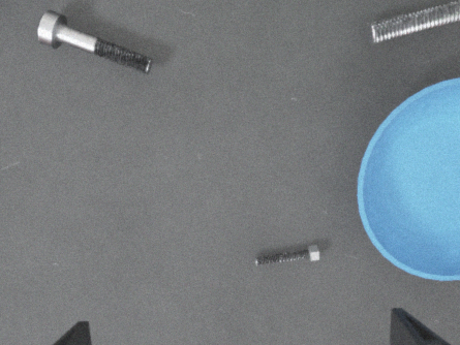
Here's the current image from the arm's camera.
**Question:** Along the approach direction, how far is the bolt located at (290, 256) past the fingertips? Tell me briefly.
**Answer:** 11.6 cm from the fingertips.

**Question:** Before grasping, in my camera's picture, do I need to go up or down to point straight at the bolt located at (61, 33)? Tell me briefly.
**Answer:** Up, in the camera frame.

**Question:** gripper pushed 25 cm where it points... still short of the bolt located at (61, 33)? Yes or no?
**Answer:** no

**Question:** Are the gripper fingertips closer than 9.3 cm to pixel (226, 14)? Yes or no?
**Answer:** no

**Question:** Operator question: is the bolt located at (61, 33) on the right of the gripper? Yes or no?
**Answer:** no

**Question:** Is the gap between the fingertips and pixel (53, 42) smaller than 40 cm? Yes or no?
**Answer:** yes

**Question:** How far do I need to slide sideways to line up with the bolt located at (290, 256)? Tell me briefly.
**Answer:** 3.5 cm to the right.

